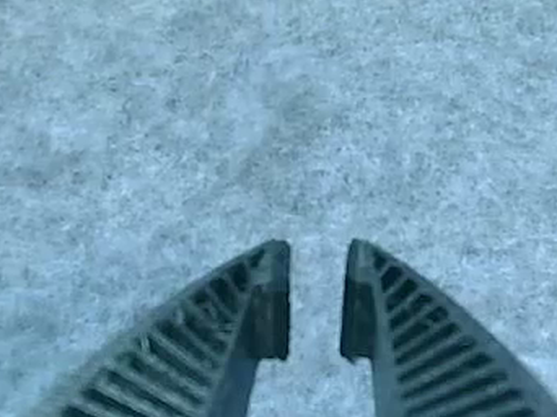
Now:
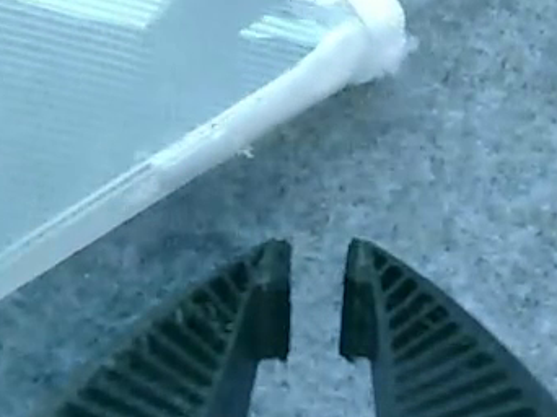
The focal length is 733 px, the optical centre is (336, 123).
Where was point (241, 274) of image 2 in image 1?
on the gripper
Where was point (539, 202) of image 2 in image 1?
hidden
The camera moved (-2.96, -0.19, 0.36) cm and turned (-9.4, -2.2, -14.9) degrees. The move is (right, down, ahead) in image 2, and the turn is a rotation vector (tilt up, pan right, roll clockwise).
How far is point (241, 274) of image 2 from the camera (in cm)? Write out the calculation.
In image 1: it moves with the camera, so can't triangulate
Estimated depth: about 11.7 cm
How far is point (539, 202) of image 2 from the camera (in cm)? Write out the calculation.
In image 1: hidden, so can't triangulate
Estimated depth: about 16.8 cm
